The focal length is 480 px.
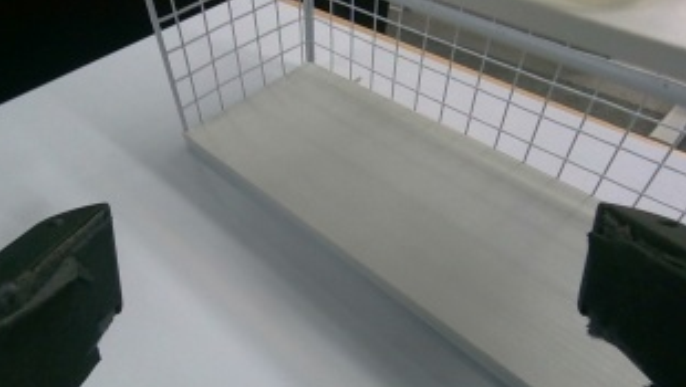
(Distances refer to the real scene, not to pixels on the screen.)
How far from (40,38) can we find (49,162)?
51.7 centimetres

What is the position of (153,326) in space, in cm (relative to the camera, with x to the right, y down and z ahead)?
(-11.9, 8.4, 29.5)

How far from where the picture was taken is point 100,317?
79 mm

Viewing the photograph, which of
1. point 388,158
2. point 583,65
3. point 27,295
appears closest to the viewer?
point 27,295

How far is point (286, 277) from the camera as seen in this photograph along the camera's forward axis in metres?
0.321

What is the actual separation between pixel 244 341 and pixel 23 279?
24.2 cm

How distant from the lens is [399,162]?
375mm

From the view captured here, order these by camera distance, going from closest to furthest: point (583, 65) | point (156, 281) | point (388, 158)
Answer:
point (583, 65) < point (156, 281) < point (388, 158)

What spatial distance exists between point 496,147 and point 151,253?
282mm

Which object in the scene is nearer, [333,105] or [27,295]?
[27,295]

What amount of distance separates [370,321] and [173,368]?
12.1 centimetres

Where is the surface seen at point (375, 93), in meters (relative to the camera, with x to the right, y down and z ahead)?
(0.028, -0.090, 0.438)

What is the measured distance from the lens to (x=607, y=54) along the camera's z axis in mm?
142

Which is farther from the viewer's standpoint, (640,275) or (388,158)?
(388,158)

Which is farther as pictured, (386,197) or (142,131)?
(142,131)

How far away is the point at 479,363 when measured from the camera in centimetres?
28.1

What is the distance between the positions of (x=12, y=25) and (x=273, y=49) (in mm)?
535

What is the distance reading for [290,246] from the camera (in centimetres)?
33.8

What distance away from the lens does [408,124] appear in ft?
1.331

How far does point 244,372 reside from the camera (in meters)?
0.276

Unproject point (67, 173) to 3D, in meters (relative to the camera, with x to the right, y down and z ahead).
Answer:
(-0.232, -0.017, 0.388)

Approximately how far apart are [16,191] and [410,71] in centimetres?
37.2

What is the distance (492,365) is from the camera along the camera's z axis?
270 millimetres
